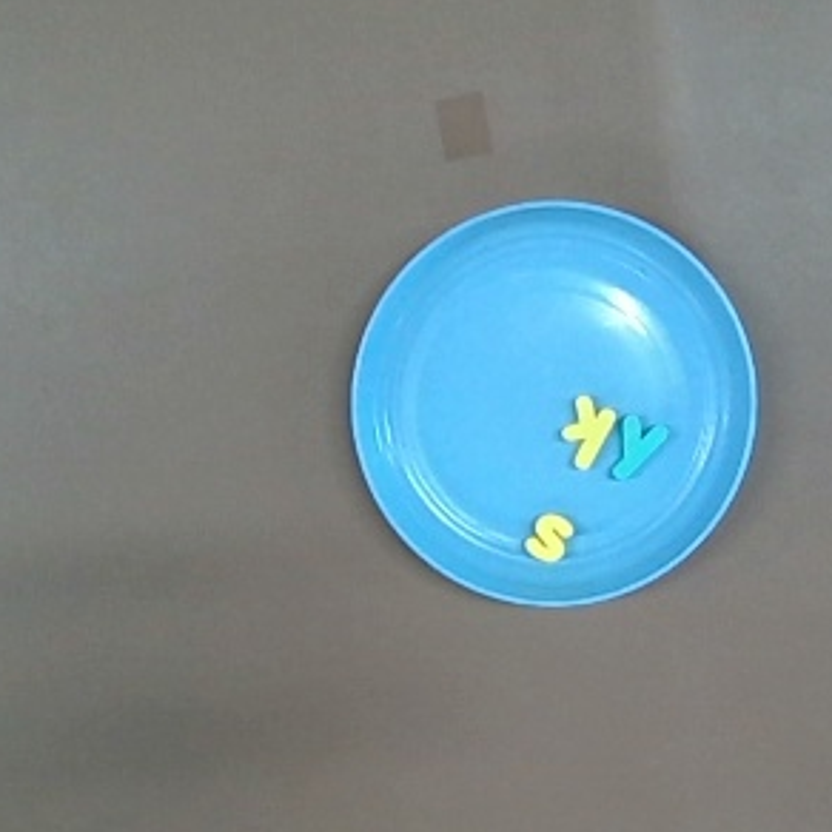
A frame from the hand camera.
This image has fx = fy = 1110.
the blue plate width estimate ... 0.197 metres
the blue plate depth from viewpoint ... 0.554 metres
